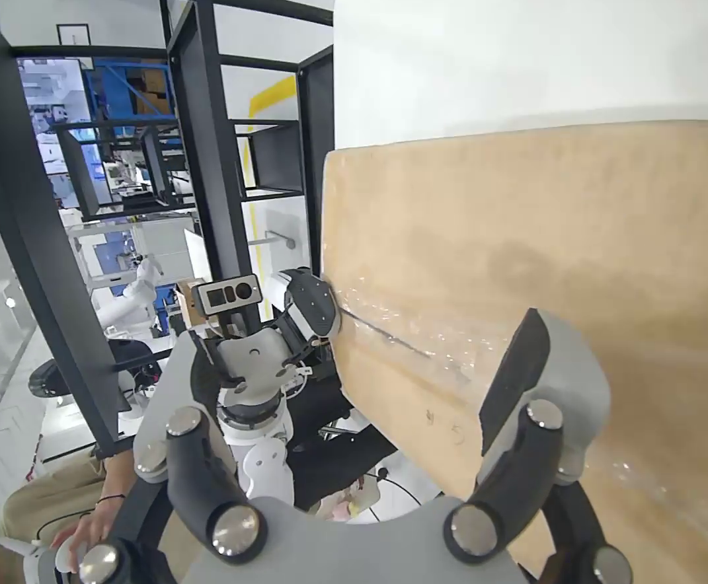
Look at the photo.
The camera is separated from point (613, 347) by 11 cm.
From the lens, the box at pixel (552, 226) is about 12 cm away.
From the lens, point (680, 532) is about 10 cm away.
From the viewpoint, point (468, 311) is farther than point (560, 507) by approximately 10 cm.
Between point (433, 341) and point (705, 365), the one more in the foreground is point (705, 365).
